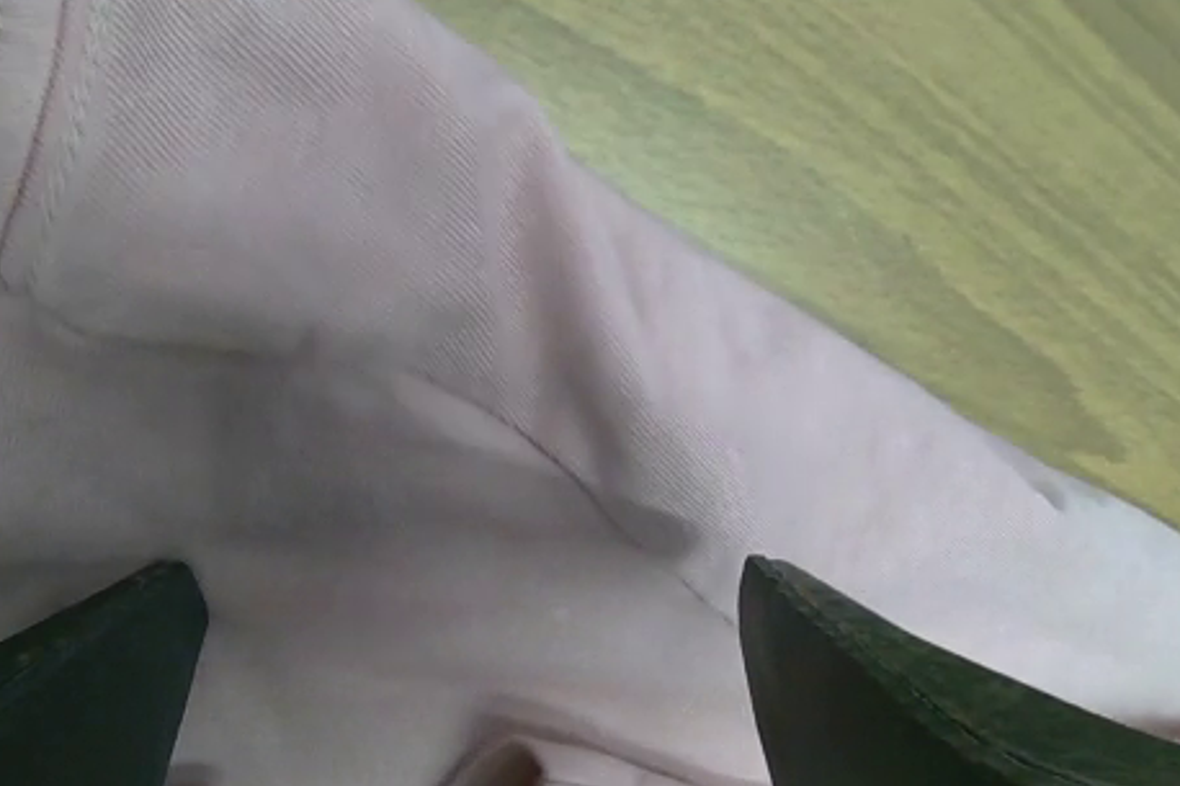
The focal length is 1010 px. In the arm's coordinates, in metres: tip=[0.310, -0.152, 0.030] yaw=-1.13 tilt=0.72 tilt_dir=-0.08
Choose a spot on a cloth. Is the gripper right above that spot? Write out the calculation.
Cloth: pixel (60, 132)
Spot straight below the gripper: (431, 548)
Gap right in the image ≈ -0.048 m
Gap up in the image ≈ 0.064 m
Image right, in the arm's axes = (cos(yaw), sin(yaw)) = (cos(-1.13), sin(-1.13)) = (0.427, -0.904)
Image up, in the arm's axes = (-sin(yaw), cos(yaw)) = (0.904, 0.427)
Move = gap right × image right + gap up × image up = -0.048 × (0.427, -0.904) + 0.064 × (0.904, 0.427) = (0.037, 0.071) m
New position = tip + move = (0.310, -0.152) + (0.037, 0.071) = (0.347, -0.081) m
Length of the move = √(0.037² + 0.071²) = 0.080 m
Lined up (within 0.02 m)? 0.080 ≥ 0.02, so no
